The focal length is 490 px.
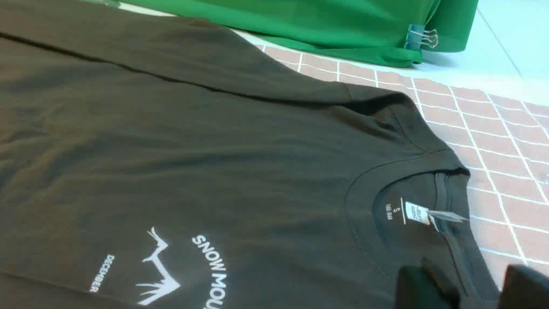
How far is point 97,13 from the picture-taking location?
613 millimetres

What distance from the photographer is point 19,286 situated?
27.3 centimetres

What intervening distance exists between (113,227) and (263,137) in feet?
0.549

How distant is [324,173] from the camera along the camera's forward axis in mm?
413

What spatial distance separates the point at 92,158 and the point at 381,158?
0.246 metres

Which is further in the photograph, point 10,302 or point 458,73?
point 458,73

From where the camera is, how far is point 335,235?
0.350 meters

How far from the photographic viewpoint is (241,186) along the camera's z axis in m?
0.381

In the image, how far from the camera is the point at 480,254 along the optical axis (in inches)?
13.71

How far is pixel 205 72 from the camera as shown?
0.526m

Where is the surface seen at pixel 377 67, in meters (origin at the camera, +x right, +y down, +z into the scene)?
(0.134, -0.113, 0.640)

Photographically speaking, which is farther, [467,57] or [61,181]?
[467,57]

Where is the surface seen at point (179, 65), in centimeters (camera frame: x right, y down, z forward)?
(-10.1, -9.5, 52.9)

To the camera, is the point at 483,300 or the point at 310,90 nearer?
the point at 483,300

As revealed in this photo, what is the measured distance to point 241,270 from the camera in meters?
0.308

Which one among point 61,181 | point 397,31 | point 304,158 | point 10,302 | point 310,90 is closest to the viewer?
point 10,302

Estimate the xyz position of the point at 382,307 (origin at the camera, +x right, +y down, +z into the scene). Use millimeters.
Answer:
(67, 95, 300)

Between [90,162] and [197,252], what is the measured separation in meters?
0.121

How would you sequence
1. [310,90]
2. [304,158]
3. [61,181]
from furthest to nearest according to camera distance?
[310,90] → [304,158] → [61,181]

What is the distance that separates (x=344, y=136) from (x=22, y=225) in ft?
0.925

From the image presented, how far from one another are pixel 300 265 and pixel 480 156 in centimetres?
25.7

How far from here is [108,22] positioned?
598 mm

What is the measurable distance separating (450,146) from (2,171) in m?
0.394
